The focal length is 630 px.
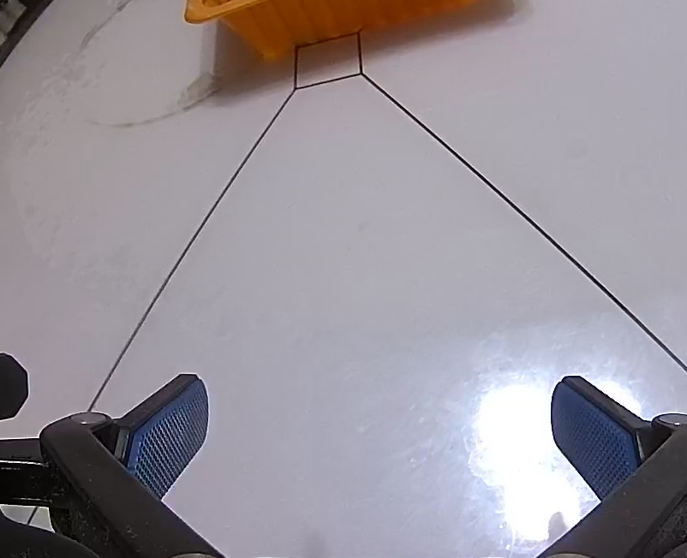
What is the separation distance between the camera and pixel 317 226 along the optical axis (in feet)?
1.142

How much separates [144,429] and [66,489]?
0.023 metres

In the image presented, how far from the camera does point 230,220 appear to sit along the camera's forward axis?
36.7cm

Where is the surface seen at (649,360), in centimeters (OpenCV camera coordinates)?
(13.4, 3.8, 25.9)

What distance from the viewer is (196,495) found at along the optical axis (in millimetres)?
288

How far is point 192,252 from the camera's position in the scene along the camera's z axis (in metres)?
0.363

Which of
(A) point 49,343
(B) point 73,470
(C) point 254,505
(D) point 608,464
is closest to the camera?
(B) point 73,470

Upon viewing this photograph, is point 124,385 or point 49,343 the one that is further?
point 49,343

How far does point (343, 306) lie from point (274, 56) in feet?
0.697

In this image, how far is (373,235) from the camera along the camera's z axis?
1.096ft

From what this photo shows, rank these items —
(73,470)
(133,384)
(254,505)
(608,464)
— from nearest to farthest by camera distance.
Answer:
(73,470), (608,464), (254,505), (133,384)

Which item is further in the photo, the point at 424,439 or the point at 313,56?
the point at 313,56

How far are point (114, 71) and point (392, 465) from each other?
1.296ft

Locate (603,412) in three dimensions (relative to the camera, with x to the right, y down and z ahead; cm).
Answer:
(4.6, 2.5, 10.6)

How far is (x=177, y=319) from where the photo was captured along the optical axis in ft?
1.123

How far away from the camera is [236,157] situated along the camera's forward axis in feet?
1.289

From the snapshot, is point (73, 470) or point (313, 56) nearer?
point (73, 470)

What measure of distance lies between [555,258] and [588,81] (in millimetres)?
125

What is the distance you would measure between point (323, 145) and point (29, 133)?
27.6 cm

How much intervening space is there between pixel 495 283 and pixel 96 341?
224mm

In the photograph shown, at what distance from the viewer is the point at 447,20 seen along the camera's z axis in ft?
1.331

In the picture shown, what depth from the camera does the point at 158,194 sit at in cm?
39.6

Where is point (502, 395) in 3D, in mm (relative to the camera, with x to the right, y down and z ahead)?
(69, 52, 272)
